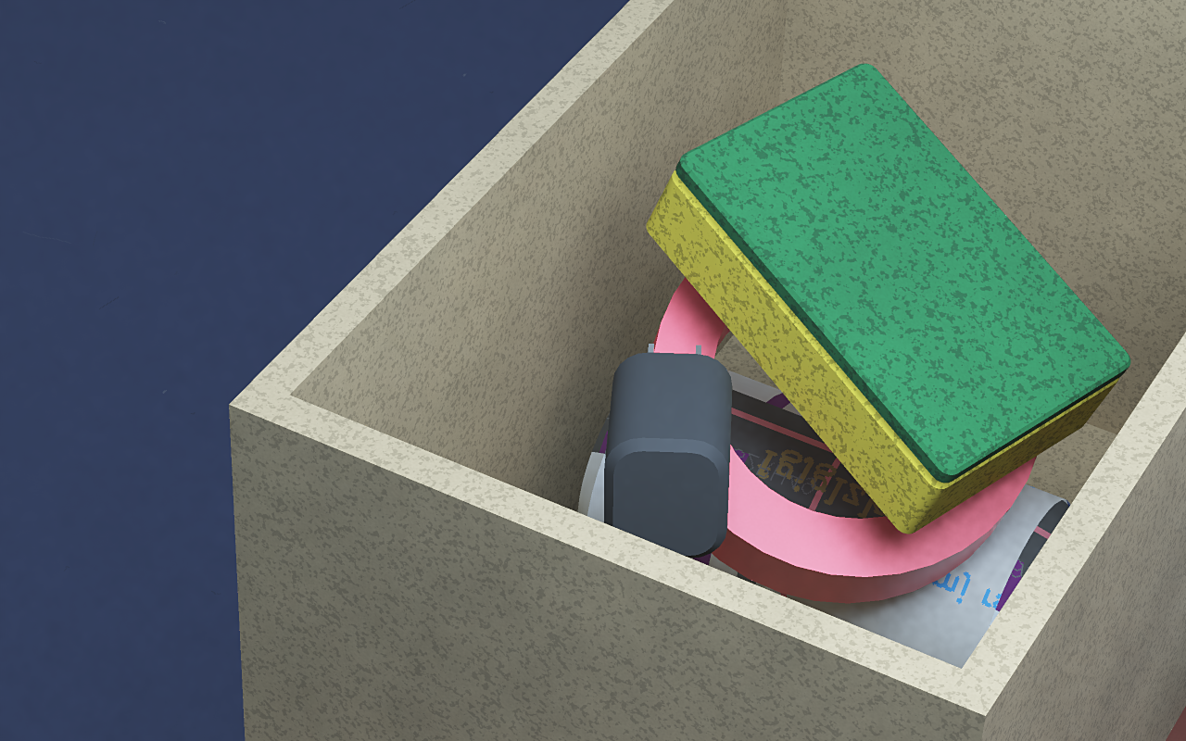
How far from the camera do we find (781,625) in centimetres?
75.1

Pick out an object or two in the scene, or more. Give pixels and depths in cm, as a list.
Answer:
- plug [670, 450]: 82.9 cm

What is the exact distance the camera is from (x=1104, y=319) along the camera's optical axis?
103.3 centimetres

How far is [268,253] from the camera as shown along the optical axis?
2.231 m

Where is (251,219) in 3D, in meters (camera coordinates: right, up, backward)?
(-0.232, 0.102, -2.258)

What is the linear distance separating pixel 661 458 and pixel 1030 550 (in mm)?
139

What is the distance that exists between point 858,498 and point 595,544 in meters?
0.178

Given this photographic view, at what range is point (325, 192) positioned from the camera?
2.284 meters

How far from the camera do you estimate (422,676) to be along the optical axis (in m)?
0.825

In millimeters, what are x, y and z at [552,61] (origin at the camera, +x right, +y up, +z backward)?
(-29, 225, -2411)

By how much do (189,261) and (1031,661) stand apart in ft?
4.980

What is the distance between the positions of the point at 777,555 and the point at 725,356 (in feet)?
0.667

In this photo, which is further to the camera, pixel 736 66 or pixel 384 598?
pixel 736 66

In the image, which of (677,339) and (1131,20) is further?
(1131,20)

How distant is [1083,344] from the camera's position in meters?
0.875

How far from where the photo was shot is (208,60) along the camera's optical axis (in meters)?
2.396

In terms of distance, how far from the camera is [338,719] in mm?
853

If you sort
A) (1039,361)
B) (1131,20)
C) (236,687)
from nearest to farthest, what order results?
(1039,361) < (1131,20) < (236,687)
